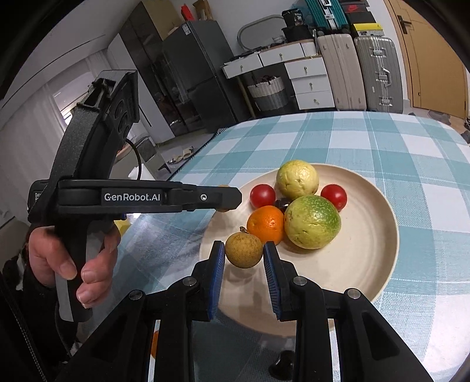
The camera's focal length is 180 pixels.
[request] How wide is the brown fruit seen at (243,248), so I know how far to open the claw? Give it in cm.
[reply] Around 2.8 cm, I'd say.
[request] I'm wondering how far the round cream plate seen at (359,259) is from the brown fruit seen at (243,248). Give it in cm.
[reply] Roughly 11.3 cm in a straight line.
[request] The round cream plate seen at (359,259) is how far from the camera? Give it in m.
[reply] It's about 0.138 m away.
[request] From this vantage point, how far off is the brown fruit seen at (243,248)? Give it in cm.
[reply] 12.1 cm from the camera.
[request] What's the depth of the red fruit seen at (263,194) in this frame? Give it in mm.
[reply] About 215 mm from the camera.
